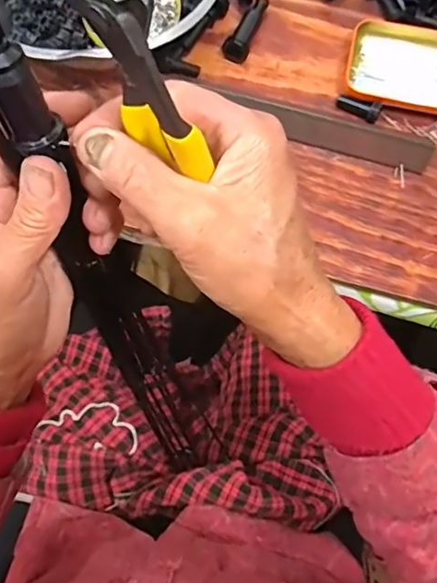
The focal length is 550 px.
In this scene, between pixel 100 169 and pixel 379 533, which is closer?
pixel 100 169

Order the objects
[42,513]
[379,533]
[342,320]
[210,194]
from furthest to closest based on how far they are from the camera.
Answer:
[42,513], [379,533], [342,320], [210,194]

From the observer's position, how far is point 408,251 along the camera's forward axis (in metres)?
0.467

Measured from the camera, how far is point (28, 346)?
263mm

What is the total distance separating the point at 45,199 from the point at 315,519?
0.427 meters

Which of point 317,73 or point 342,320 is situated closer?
point 342,320

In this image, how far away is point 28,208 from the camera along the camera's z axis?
230mm

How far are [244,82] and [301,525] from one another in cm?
41.6

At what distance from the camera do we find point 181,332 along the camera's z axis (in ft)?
3.663

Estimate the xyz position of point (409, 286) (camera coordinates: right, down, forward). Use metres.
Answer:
(0.155, -0.005, 0.456)

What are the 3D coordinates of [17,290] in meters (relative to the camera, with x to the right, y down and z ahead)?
(-0.089, -0.001, 0.236)

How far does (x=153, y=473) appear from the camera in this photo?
54.6 centimetres

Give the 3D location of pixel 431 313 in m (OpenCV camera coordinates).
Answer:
(0.181, 0.017, 0.479)

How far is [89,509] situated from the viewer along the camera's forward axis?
0.532m

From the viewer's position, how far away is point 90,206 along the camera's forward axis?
25.8 cm

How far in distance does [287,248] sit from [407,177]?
0.303 m

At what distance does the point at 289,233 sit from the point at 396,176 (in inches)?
11.70

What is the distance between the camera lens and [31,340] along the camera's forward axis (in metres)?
0.262

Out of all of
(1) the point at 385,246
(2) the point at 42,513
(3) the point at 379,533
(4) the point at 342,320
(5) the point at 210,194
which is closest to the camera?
(5) the point at 210,194

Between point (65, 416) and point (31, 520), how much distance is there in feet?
0.334

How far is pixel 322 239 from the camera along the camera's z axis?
1.523 ft

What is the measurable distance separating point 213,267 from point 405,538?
0.572ft

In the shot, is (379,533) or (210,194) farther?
(379,533)
